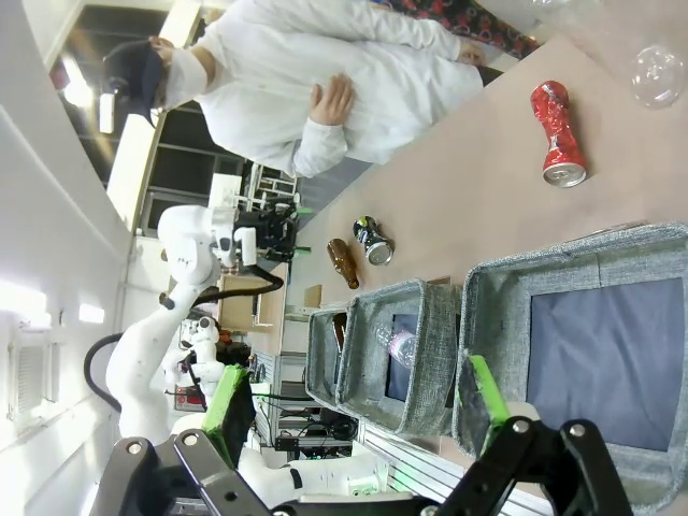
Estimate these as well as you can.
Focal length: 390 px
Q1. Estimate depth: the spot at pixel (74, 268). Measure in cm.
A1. 305.9 cm

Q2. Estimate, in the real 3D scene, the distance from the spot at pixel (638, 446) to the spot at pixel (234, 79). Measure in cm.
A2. 89.2 cm

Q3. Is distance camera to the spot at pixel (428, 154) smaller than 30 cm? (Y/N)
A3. N

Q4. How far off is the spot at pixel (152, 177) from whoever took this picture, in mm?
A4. 5013 mm

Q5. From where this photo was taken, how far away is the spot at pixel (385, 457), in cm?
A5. 97.1 cm

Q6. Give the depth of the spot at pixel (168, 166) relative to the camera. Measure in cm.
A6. 507.1 cm

